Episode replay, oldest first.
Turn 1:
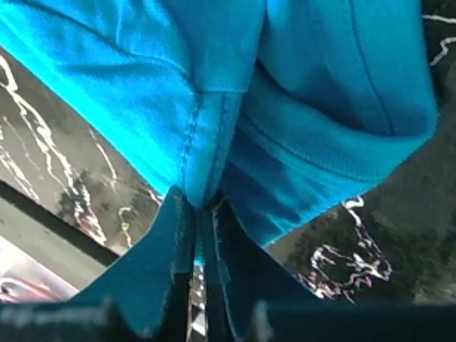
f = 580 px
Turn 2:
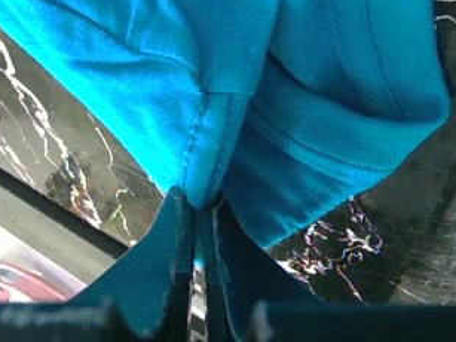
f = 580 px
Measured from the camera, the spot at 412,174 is one hundred sixty-five millimetres away.
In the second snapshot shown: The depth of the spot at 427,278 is two hundred three millimetres.
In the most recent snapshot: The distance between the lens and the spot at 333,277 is two hundred forty-four millimetres.
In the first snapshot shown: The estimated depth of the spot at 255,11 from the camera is one hundred twenty-nine millimetres.
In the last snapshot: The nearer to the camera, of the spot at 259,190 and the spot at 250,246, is the spot at 250,246.
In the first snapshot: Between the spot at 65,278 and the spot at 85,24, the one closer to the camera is the spot at 85,24.
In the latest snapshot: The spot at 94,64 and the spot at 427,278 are one hundred thirty-one millimetres apart.
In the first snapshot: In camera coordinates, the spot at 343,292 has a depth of two hundred twenty-seven millimetres.
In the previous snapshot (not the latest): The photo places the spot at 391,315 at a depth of thirty-five millimetres.
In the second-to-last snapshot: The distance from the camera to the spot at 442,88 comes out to one hundred twenty-four millimetres.
